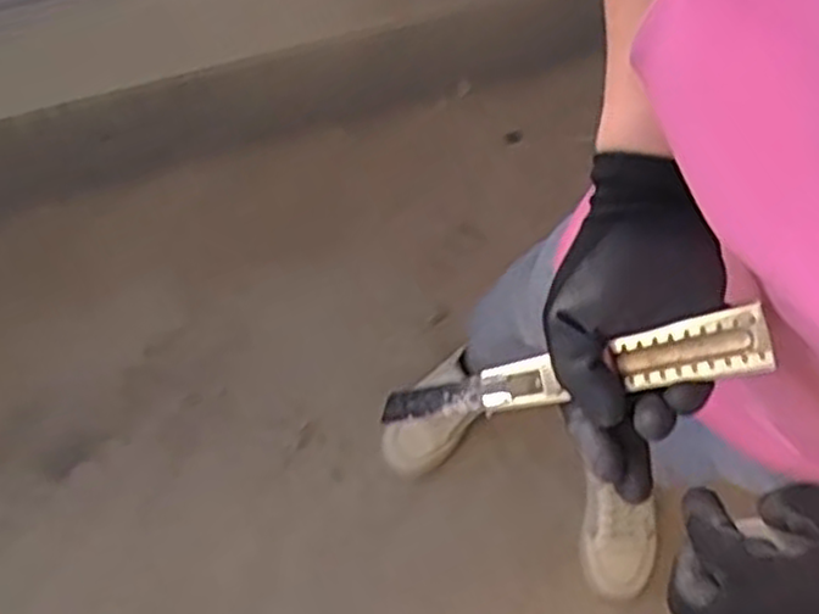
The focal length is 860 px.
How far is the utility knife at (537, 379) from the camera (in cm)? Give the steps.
Opposite edges: (385, 401), (769, 334)
Physical size parallel to the image plane: about 19.8 cm
Size in the image = sqrt((769 - 385)^2 + (401 - 334)^2) = 390 px
Depth = focal length * physical size / size in the image = 860 * 19.8 / 390 = 43.7 cm
